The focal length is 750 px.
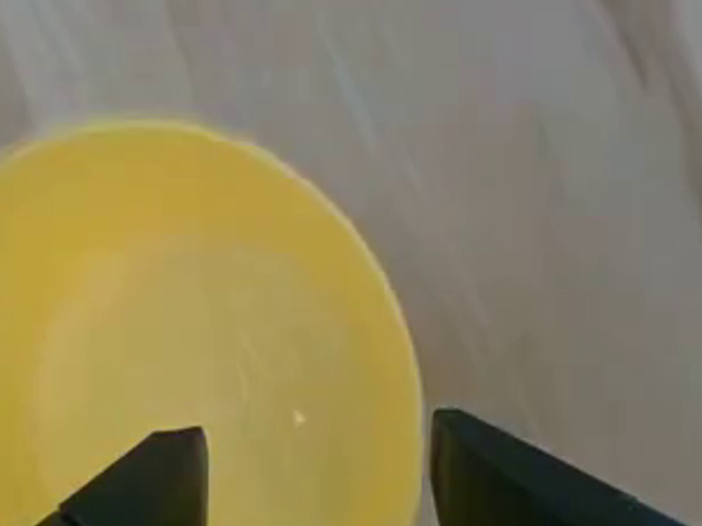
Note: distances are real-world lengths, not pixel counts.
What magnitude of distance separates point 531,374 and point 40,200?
0.389 feet

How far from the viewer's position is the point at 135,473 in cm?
8.0

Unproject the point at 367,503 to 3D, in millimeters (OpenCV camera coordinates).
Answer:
(3, 54, 168)

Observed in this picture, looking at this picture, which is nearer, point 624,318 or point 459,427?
point 459,427

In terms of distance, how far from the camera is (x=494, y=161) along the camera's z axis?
17.9 cm

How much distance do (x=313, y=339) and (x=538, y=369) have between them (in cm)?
5.1

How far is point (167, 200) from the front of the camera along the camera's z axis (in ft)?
0.566

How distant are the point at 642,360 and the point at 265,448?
8.6 centimetres

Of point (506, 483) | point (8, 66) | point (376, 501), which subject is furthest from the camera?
point (8, 66)

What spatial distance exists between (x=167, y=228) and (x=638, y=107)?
109 millimetres

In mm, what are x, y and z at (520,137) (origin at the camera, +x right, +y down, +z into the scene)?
(37, -28, 178)

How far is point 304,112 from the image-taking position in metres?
0.186

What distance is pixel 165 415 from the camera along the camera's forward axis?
181 mm

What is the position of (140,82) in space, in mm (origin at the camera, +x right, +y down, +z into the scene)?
(-55, -47, 193)

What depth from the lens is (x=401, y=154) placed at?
182 mm

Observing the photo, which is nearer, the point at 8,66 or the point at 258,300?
the point at 258,300

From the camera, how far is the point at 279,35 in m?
0.188

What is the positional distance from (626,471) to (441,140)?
8.4cm

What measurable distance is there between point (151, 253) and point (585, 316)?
0.101 meters

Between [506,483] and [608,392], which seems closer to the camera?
[506,483]

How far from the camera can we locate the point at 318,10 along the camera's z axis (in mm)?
187

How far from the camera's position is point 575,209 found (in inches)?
6.90

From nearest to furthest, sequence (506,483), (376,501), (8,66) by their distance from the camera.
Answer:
1. (506,483)
2. (376,501)
3. (8,66)
